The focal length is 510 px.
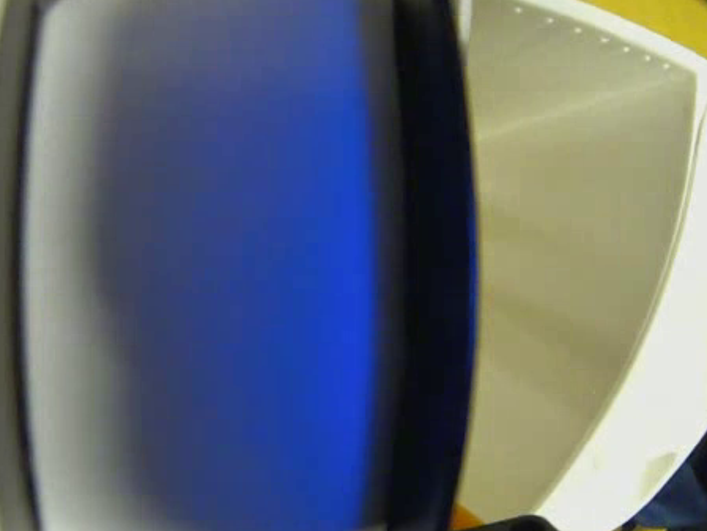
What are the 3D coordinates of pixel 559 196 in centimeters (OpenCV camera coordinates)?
(8.0, -2.7, 18.1)

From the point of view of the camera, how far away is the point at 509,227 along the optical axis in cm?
21.4

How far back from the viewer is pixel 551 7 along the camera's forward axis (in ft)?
0.325

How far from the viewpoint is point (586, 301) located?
163 mm

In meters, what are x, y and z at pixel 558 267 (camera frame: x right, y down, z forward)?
(0.078, 0.002, 0.181)

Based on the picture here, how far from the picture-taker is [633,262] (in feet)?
0.472

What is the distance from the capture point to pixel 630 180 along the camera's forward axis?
14.5 cm

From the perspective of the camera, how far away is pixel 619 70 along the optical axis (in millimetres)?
128

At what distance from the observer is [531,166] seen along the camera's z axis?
19.9cm

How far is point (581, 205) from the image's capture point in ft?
0.555

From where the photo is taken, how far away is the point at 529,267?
19.8 cm

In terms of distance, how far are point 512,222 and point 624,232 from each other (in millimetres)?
68

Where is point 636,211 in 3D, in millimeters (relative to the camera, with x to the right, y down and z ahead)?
(93, -16, 143)
